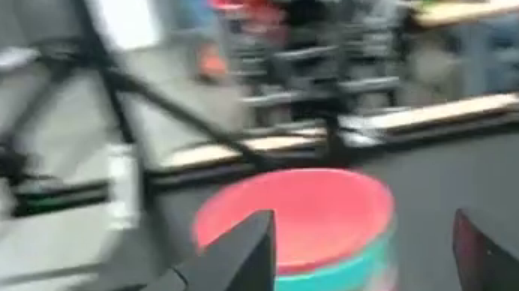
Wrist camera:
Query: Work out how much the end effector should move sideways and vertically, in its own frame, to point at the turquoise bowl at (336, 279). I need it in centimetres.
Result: The gripper should go 0.2 centimeters to the right and 15.8 centimeters down.
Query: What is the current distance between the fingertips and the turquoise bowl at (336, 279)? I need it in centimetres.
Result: Something like 25.1 centimeters.
